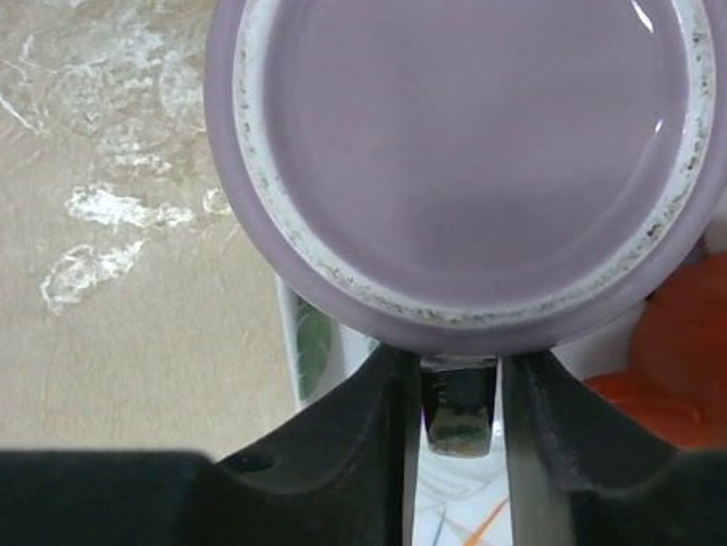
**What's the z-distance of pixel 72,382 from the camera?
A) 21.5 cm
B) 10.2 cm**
A)

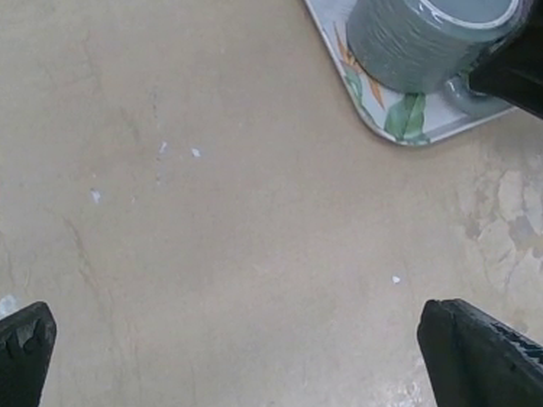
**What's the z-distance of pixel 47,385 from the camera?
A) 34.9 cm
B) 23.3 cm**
A)

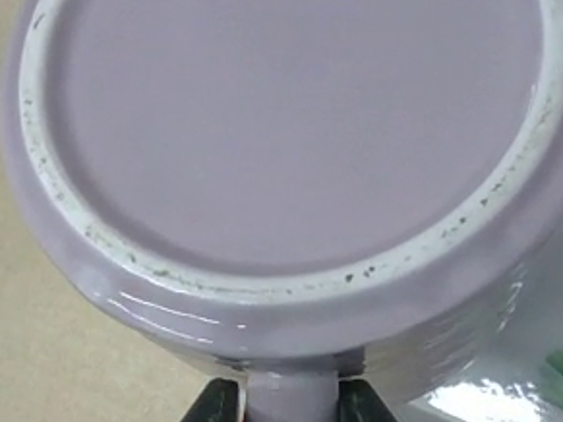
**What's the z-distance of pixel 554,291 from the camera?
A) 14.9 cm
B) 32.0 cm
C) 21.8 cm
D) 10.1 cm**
C)

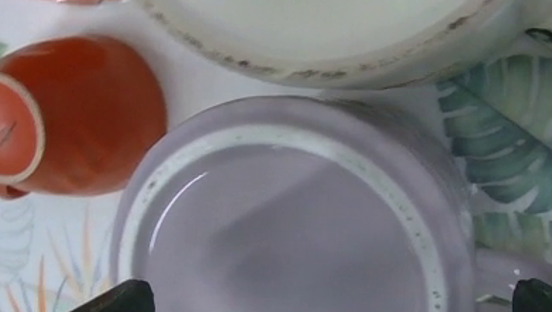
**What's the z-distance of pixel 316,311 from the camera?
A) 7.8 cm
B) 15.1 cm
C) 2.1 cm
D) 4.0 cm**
B)

